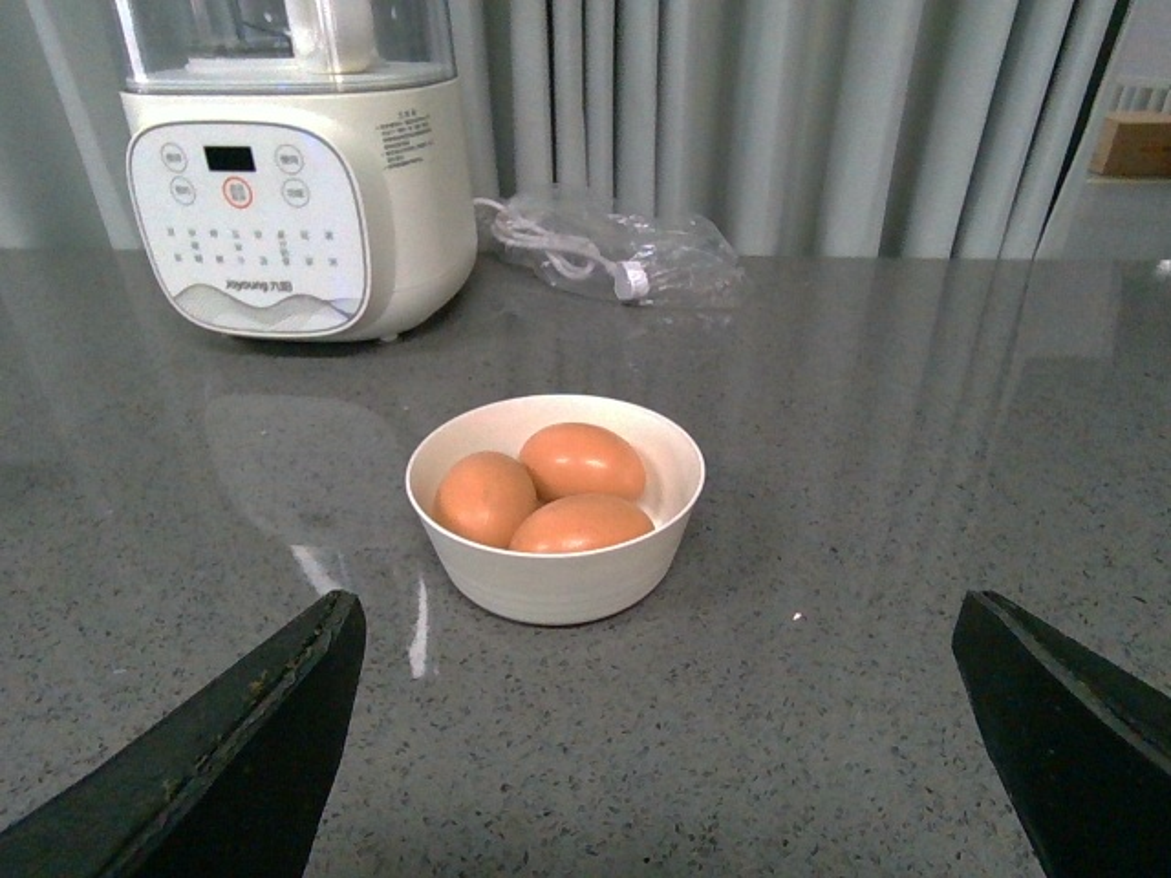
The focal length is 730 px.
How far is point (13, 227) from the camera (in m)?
0.75
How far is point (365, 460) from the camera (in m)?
0.39
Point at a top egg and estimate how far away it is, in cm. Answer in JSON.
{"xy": [582, 460], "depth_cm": 30.9}
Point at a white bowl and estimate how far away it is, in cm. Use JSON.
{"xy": [553, 558], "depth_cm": 24.2}
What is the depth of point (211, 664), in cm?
26.5
